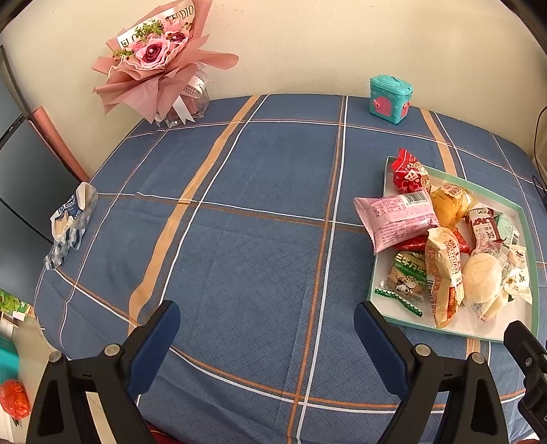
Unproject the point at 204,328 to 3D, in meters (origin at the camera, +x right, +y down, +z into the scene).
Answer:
(-0.079, 0.121, 0.229)

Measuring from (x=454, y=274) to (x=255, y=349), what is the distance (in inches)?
8.51

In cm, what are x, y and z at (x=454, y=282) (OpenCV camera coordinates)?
(17.4, 5.3, 15.8)

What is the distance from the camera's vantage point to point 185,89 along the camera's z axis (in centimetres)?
41.0

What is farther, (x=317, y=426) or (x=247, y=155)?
(x=247, y=155)

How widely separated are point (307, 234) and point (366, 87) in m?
0.46

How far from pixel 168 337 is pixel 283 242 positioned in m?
0.20

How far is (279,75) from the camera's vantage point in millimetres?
516

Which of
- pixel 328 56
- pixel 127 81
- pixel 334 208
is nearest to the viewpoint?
pixel 334 208

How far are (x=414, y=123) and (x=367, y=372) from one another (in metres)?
0.47

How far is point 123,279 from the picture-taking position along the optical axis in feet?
0.92

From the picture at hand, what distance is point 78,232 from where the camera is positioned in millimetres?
342

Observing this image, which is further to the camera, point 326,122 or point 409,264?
point 326,122

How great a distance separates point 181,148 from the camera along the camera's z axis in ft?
1.47

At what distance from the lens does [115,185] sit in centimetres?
43.0

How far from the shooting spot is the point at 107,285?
0.914ft

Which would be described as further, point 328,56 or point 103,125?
point 103,125

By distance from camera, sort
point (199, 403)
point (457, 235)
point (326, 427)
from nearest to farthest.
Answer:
1. point (326, 427)
2. point (199, 403)
3. point (457, 235)

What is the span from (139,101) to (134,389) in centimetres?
49.1

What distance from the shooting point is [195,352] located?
213 mm

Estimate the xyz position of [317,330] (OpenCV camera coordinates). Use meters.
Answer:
(0.047, 0.111, 0.210)

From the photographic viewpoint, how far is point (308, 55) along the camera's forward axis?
1.483ft

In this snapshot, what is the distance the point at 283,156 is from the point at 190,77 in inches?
9.54
